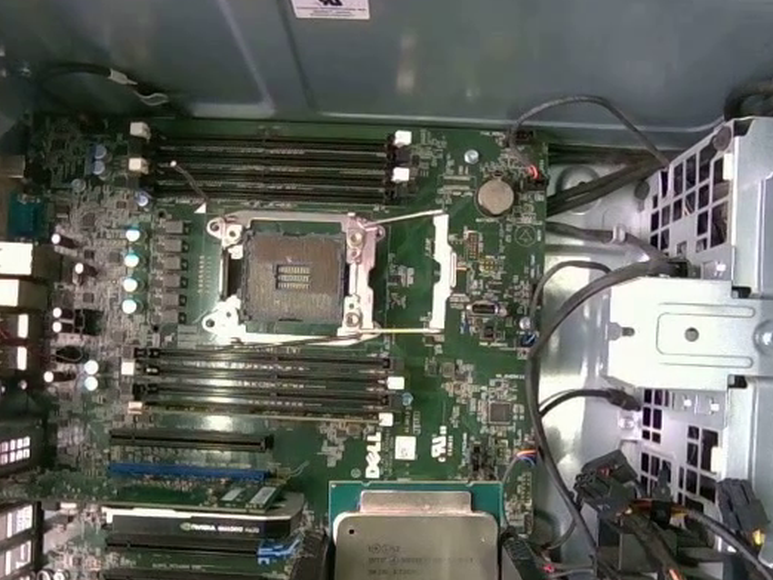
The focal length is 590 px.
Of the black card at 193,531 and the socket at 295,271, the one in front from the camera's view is the black card.
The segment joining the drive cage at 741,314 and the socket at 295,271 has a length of 8.8 inches.
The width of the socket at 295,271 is 3.4 inches.
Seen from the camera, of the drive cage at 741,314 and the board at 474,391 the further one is the board.
